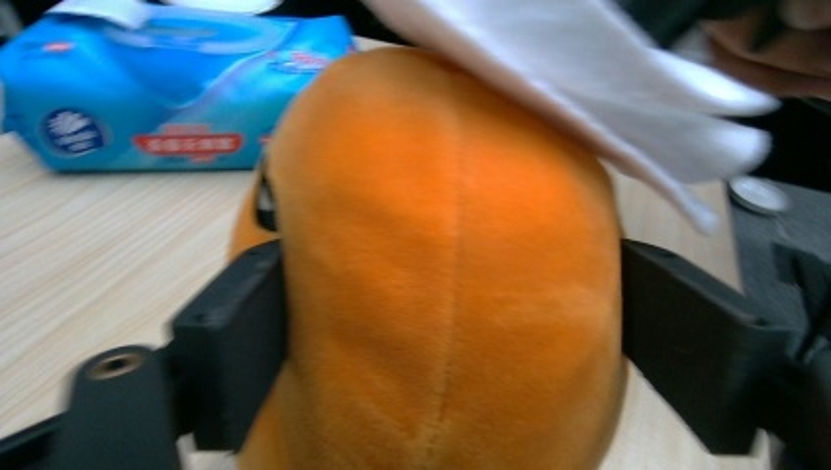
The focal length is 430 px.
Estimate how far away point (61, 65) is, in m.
0.229
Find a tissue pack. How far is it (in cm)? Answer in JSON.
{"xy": [163, 94], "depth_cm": 23.6}
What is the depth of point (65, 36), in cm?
23.7
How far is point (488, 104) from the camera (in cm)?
7.8
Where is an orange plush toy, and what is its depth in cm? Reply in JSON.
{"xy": [445, 228], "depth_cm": 6.8}
